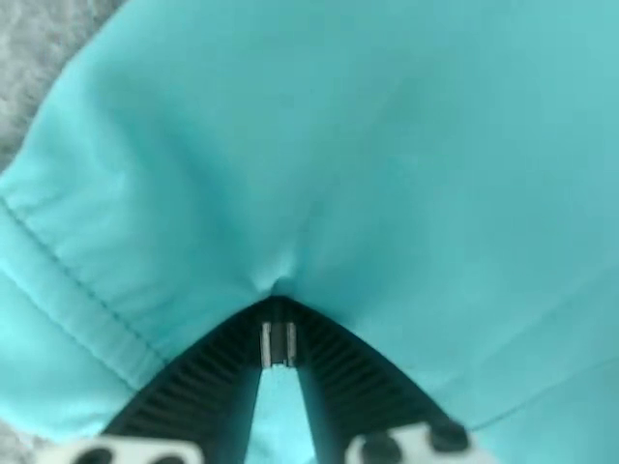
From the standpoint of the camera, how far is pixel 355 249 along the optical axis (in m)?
0.110

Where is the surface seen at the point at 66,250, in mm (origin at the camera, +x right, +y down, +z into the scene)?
(-54, 4, 99)

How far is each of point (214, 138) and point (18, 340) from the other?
2.60 inches

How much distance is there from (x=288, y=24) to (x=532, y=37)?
0.052 m

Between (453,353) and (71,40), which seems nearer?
(71,40)

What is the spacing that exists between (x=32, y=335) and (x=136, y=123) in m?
0.055

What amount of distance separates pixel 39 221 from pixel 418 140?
87 mm

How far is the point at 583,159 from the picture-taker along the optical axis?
0.102 meters

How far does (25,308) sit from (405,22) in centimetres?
10.4

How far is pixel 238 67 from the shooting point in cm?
8.9

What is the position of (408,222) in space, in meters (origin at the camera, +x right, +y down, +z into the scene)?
(0.025, -0.003, 0.108)

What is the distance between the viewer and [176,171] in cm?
9.7

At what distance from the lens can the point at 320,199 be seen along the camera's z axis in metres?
0.105

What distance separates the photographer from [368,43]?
9.2cm

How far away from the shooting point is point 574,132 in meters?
0.100

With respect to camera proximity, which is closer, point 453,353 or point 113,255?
point 113,255

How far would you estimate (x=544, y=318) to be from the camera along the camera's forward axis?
0.120 meters

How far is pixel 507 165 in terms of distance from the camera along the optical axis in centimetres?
10.3

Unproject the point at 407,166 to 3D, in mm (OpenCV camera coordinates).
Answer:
(24, -16, 104)

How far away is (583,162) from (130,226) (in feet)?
0.345

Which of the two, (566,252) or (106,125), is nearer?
(106,125)
